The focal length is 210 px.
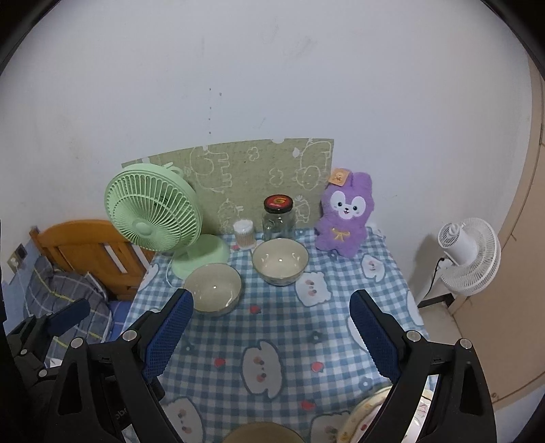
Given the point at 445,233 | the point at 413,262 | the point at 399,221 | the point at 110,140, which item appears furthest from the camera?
the point at 413,262

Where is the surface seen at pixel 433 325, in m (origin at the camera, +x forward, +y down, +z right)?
(0.954, 0.587, 1.045)

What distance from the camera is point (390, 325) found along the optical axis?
0.07 m

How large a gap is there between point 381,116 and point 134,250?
927 millimetres

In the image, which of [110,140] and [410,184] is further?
[410,184]

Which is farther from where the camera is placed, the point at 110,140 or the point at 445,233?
the point at 445,233

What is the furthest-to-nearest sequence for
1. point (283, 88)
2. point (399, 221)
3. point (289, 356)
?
point (399, 221)
point (283, 88)
point (289, 356)

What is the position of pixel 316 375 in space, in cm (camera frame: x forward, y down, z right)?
(31.2, 25.6, 8.3)

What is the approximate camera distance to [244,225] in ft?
1.82

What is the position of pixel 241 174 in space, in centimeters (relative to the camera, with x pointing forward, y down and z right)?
(52.6, -15.3, -7.6)

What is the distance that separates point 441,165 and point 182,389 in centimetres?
90.5

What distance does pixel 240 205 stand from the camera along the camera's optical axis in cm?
58.3

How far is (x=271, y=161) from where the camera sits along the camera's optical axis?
1.656ft

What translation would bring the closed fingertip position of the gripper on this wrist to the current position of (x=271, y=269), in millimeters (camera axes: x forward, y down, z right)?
(361, 46, 2)

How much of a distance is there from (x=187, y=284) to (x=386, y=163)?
0.59 meters

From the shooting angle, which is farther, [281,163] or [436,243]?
[436,243]

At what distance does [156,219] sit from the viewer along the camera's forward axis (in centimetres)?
33.0

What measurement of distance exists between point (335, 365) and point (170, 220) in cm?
39.9

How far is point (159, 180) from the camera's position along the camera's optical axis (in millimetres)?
302

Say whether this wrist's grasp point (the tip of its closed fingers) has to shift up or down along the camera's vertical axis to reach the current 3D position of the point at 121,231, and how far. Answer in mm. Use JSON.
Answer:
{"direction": "up", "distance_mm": 42}

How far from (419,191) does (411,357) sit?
68.0 cm

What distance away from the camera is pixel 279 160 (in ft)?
1.65

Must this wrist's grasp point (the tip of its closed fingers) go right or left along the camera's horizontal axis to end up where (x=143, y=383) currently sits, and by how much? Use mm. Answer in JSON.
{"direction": "left", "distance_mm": 42}

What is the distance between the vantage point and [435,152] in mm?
461

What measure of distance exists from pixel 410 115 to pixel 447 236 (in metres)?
0.39

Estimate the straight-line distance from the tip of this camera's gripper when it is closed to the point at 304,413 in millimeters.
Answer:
301

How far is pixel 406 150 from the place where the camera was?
469 millimetres
